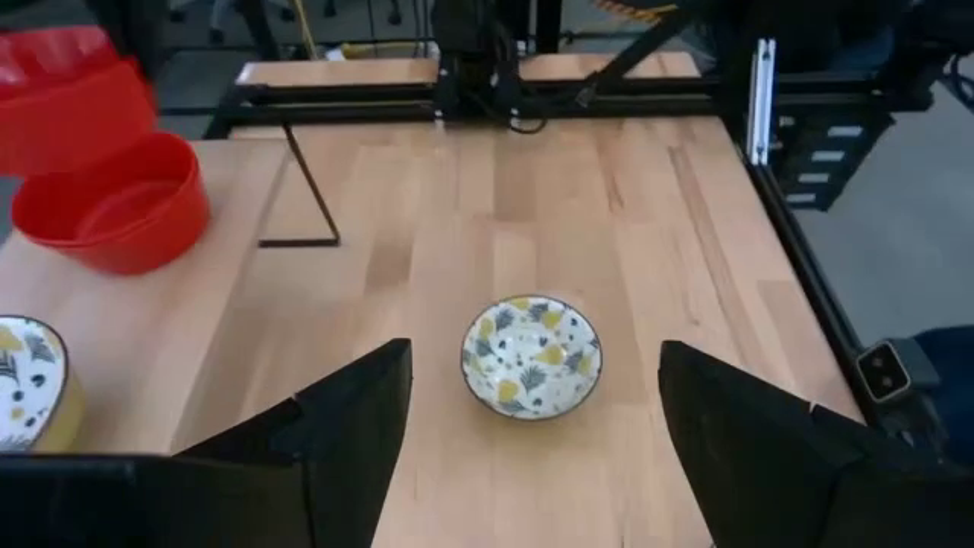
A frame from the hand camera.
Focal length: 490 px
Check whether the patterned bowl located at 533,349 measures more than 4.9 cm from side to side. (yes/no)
Yes
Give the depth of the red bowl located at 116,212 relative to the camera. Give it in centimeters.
38.7 cm
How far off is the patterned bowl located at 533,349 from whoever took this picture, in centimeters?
47.3 cm
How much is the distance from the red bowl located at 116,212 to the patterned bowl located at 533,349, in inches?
14.5 in
